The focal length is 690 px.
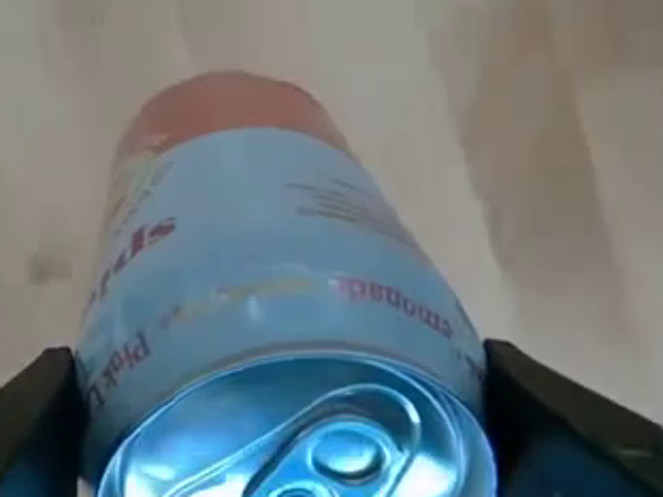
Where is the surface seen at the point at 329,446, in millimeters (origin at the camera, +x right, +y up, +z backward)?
(-1, -27, -95)

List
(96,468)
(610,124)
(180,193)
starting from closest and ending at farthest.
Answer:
(96,468) → (180,193) → (610,124)

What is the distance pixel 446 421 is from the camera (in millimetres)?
97

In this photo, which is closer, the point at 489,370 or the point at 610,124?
the point at 489,370

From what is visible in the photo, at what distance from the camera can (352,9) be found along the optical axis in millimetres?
293

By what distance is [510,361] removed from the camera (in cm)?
10.3

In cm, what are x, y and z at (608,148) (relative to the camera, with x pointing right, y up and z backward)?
(10.8, 4.0, -30.3)

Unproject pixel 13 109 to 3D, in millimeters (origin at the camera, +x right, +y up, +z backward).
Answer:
(-133, 59, -277)

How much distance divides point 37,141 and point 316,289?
22.8 cm

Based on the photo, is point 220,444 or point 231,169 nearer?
point 220,444

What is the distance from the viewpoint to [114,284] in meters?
0.10

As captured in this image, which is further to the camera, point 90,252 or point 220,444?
point 90,252

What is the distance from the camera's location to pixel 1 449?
0.07 m

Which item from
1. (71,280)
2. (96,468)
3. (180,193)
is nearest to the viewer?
(96,468)

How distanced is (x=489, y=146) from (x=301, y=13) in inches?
3.66

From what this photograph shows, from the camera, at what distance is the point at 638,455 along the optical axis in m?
0.08

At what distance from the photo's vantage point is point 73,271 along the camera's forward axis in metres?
0.28

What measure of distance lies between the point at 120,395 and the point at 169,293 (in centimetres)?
1.5

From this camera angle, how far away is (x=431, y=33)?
296mm

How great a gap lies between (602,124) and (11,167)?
9.52 inches

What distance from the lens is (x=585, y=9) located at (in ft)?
0.99

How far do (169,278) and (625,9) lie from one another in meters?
0.27
